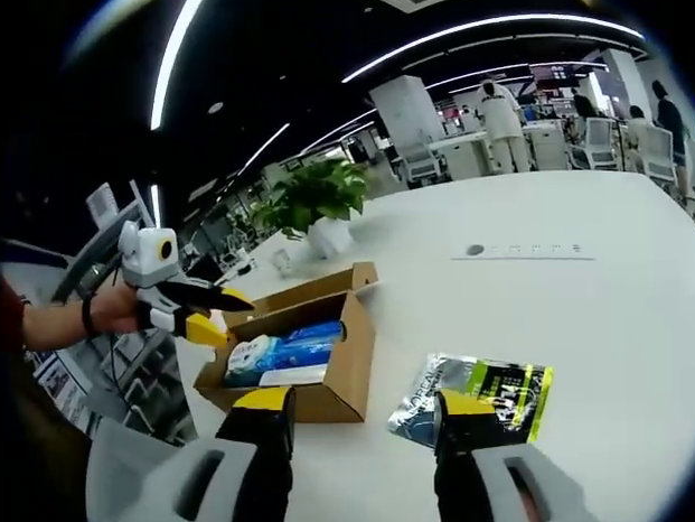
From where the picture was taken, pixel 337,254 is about 74.6 centimetres away.
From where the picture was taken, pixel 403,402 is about 23.1 centimetres away.
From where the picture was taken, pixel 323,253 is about 76.1 centimetres away.
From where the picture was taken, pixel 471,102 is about 450.7 centimetres away.
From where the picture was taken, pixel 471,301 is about 31.6 centimetres away.
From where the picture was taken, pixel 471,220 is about 53.9 centimetres away.
